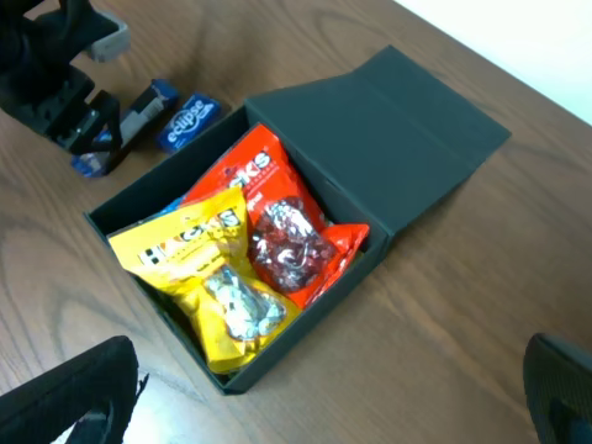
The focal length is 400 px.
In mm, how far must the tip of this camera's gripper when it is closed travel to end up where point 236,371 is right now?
254

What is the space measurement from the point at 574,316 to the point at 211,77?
0.50m

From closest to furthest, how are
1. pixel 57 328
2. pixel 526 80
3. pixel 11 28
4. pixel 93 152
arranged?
1. pixel 11 28
2. pixel 57 328
3. pixel 93 152
4. pixel 526 80

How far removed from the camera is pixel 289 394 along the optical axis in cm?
36.5

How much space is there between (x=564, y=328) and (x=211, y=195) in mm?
364

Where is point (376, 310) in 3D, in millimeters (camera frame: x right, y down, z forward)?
(81, 87, 392)

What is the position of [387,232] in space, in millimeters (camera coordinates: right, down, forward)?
(79, 9, 337)

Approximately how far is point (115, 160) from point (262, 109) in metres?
0.19

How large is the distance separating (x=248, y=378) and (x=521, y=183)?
362mm

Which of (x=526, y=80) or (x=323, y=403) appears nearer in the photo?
(x=323, y=403)

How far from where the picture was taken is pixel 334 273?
0.36m

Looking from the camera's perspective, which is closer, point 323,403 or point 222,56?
point 323,403

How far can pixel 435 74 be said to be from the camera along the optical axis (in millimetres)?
511

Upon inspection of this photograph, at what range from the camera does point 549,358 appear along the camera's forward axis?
3.13 inches

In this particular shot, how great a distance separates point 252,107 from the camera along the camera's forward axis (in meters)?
0.40

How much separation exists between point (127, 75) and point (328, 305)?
0.40 meters

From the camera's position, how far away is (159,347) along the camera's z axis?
1.273 feet

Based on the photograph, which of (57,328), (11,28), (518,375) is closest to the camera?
(11,28)

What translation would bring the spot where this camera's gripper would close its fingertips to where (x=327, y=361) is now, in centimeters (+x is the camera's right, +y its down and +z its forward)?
(2.4, 9.7, 28.0)

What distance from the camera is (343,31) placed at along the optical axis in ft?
1.80

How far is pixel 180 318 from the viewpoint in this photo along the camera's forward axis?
35.4 centimetres

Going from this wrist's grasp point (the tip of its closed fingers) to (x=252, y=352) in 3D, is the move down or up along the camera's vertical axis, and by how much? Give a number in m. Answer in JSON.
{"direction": "down", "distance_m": 0.074}

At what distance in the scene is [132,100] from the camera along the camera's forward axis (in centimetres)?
50.9

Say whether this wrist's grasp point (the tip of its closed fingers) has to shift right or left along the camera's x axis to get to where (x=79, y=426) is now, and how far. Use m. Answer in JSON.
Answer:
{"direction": "left", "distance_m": 0.052}

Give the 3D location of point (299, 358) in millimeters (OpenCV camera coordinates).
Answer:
(4, 128, 378)

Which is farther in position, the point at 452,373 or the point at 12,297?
the point at 12,297

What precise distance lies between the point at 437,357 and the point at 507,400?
7.2cm
